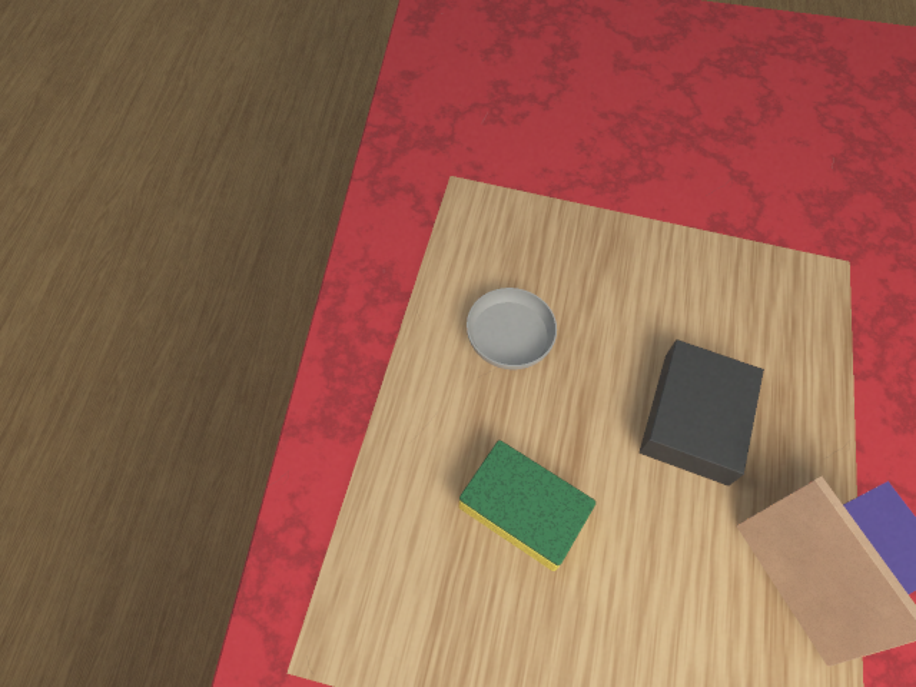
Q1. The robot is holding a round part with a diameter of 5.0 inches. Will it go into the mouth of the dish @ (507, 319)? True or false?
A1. false

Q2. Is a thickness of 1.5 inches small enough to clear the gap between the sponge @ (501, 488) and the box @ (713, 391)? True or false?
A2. true

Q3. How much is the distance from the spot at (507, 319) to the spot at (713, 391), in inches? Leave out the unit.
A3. 7.4

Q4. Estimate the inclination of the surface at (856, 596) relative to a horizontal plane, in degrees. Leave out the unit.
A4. 71

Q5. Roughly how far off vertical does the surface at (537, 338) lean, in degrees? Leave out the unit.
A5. 90

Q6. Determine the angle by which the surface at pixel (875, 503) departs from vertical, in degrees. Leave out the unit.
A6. 90

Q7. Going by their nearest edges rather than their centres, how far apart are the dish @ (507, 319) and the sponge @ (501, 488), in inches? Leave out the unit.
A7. 2.8

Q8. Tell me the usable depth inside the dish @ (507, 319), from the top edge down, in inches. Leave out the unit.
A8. 0.6

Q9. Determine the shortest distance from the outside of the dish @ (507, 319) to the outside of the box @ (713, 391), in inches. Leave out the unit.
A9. 3.8

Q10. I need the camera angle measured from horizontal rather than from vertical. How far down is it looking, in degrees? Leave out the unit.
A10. 62

